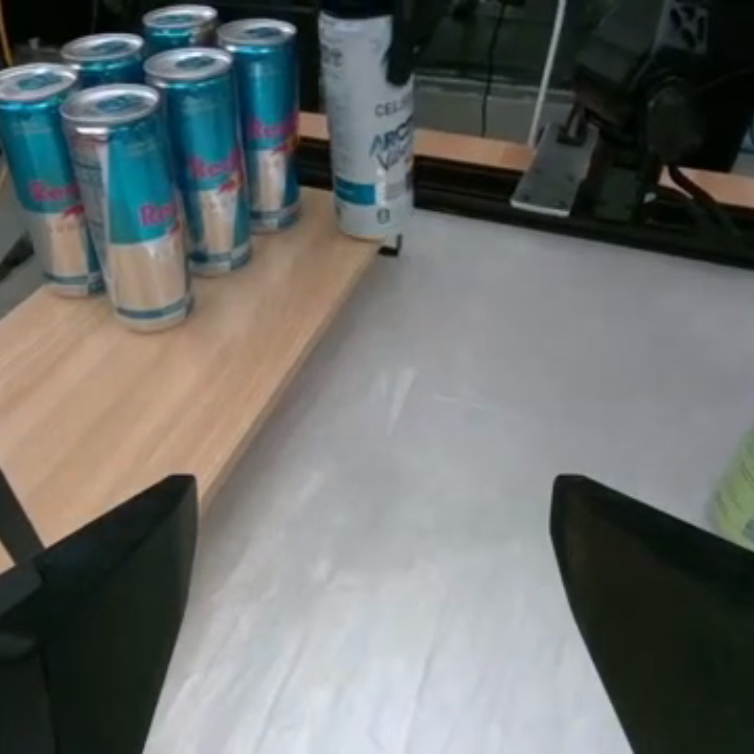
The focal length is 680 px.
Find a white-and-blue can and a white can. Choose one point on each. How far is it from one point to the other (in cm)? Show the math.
White-and-blue can: at (187, 72), depth: about 38.2 cm
White can: at (369, 105), depth: about 41.9 cm
Offset in the image plane: about 10.7 cm
Depth offset = 41.9 - 38.2 = 3.7 cm
Distance = sqrt(offset in the image plane^2 + depth offset^2) = sqrt(10.7^2 + 3.7^2) = 11.3 cm
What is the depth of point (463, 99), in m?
3.44
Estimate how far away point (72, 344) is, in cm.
40.3
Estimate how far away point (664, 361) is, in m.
0.45
